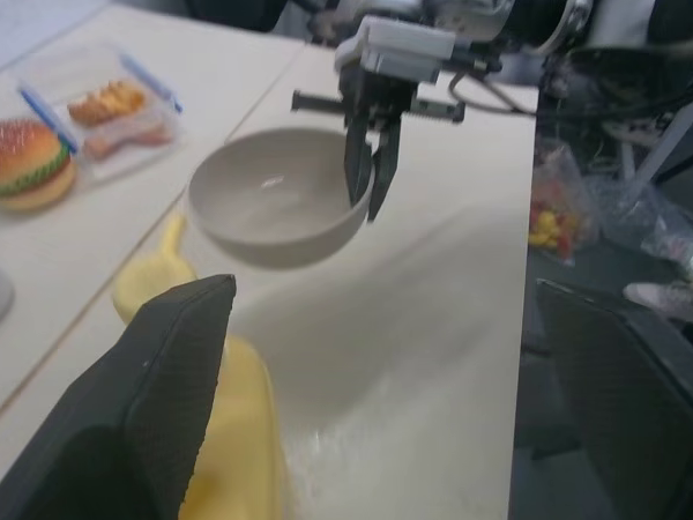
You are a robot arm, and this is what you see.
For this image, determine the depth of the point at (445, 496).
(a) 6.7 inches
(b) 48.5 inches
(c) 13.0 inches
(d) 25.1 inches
c
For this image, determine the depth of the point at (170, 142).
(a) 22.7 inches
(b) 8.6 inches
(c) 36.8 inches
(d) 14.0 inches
a
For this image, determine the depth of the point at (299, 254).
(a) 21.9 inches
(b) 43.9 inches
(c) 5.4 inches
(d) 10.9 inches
d
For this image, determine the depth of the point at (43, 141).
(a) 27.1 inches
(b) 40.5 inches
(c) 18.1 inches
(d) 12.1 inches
c
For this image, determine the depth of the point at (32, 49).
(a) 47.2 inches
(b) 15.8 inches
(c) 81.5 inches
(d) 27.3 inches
d
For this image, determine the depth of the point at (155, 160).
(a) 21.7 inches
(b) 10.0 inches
a
